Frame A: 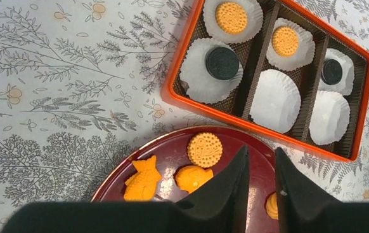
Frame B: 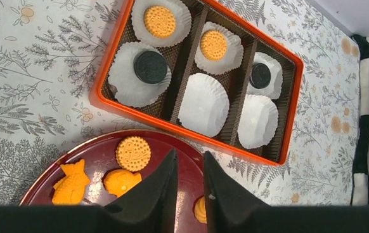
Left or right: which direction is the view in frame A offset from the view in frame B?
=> left
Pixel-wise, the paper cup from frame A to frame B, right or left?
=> left
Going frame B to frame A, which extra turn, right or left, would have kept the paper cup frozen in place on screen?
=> right
